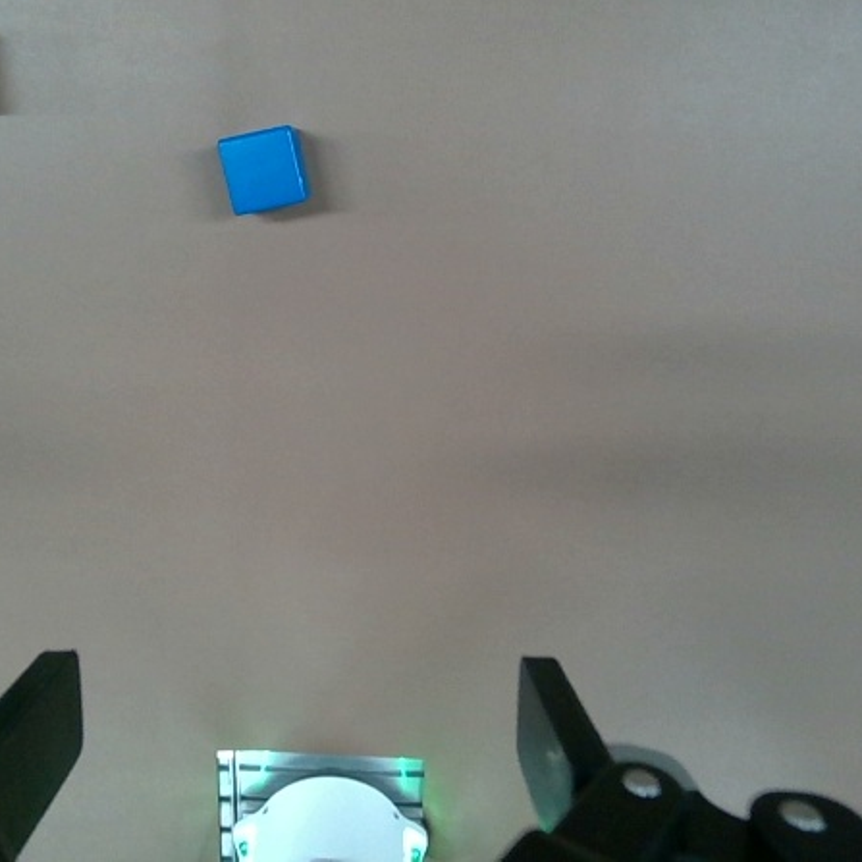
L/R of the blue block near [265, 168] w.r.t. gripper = left
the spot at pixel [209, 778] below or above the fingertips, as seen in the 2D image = below
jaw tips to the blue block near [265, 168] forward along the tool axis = 35.0 centimetres
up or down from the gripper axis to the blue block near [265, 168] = up
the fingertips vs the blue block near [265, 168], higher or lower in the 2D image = lower
